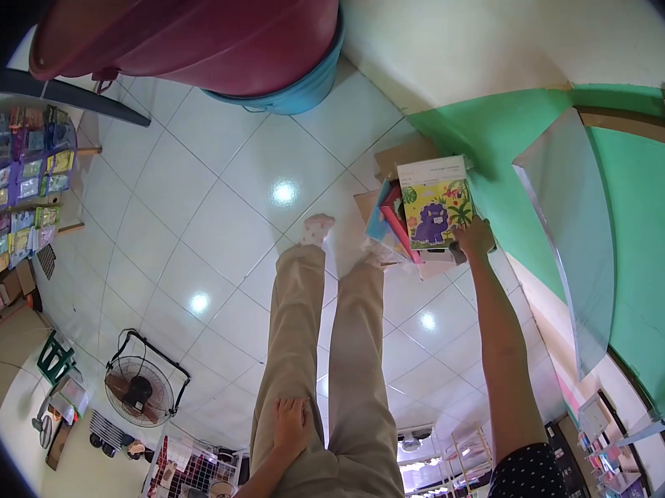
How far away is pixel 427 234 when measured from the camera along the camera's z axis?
571 millimetres

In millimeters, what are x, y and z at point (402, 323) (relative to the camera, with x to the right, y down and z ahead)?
(297, 321, 1037)

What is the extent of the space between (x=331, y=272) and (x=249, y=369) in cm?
72.9

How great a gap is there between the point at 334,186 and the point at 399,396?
1.206m

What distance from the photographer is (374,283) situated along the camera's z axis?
858mm

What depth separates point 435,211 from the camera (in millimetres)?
540

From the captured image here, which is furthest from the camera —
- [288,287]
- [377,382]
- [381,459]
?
[288,287]

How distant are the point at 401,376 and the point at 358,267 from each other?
28.19 inches

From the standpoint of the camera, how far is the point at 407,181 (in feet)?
1.845

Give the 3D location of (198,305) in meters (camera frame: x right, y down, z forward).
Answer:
(-0.593, 0.242, 0.995)

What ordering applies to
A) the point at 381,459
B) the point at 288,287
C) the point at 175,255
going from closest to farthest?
the point at 381,459, the point at 288,287, the point at 175,255

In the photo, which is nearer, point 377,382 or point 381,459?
point 381,459

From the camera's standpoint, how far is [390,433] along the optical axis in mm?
434

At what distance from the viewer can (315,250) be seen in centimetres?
83.4

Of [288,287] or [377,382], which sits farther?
[288,287]

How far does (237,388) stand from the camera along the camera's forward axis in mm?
1229

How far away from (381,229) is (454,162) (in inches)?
9.20

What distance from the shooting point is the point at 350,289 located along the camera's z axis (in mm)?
835

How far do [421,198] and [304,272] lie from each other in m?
0.402

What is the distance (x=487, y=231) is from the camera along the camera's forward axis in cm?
43.8

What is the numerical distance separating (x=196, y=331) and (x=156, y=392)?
59.7 cm

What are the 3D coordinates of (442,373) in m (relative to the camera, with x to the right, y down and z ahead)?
(0.596, 0.686, 1.191)
